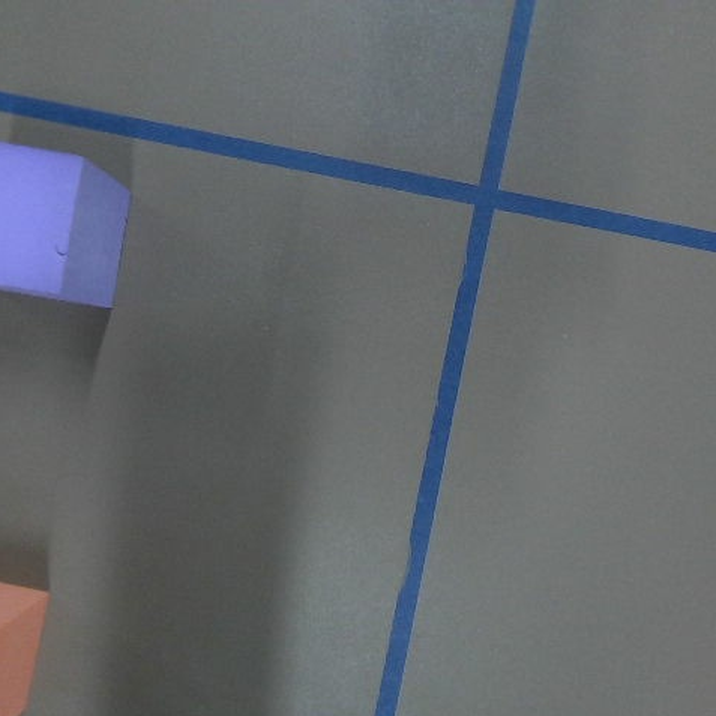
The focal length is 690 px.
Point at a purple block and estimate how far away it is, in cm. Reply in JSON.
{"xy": [29, 221], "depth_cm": 29.4}
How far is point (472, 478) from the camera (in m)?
0.359
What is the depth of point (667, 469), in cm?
36.1
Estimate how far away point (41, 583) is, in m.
0.353
